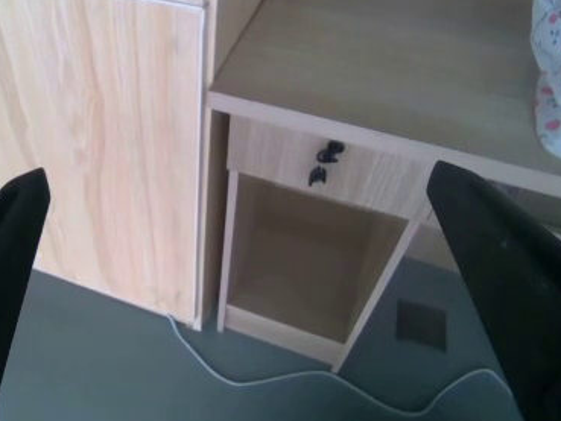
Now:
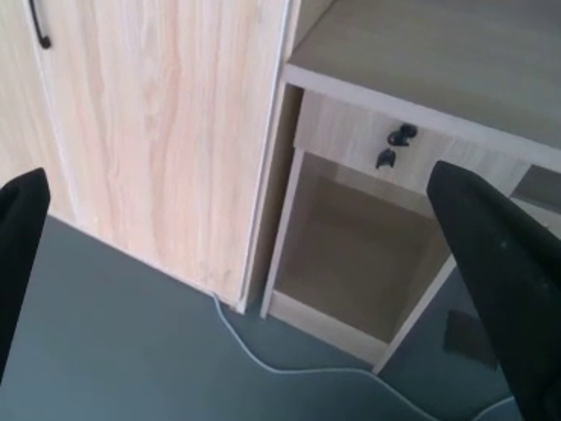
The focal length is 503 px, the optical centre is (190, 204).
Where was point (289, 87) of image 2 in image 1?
[215, 113]
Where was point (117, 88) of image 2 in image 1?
[41, 125]
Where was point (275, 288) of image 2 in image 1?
[229, 302]
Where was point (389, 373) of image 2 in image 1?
[348, 370]
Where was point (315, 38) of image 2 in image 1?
[235, 61]
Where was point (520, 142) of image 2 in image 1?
[441, 151]
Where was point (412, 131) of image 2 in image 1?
[339, 147]
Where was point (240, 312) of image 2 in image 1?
[197, 329]
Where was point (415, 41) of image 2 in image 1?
[333, 55]
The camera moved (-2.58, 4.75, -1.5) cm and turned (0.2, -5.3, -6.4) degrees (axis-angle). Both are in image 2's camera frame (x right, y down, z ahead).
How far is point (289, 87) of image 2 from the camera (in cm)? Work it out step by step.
In image 1: (215, 113)
Lens distortion: small
Without the rotation = (215, 113) rotated by (-0.2, 5.3, 6.4) degrees = (272, 120)
Disparity in y = 120 - 87 = 33 px
Pixels from centre = 120 - 204 = -84 px
Depth = (focal length * move down - pixels from centre * move ahead) / disparity = (503 * 4.75 - (-84) * (-1.5)) / 33 = (2389.25 - 126) / 33 = 2263.25 / 33 = 68.6 cm
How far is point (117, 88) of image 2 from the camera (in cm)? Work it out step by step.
In image 1: (41, 125)
Lens distortion: small
Without the rotation = (41, 125) rotated by (-0.2, 5.3, 6.4) degrees = (100, 115)
Disparity in y = 115 - 88 = 27 px
Pixels from centre = 115 - 204 = -89 px
Depth = (focal length * move down - pixels from centre * move ahead) / disparity = (503 * 4.75 - (-89) * (-1.5)) / 27 = (2389.25 - 133.5) / 27 = 2255.75 / 27 = 83.5 cm
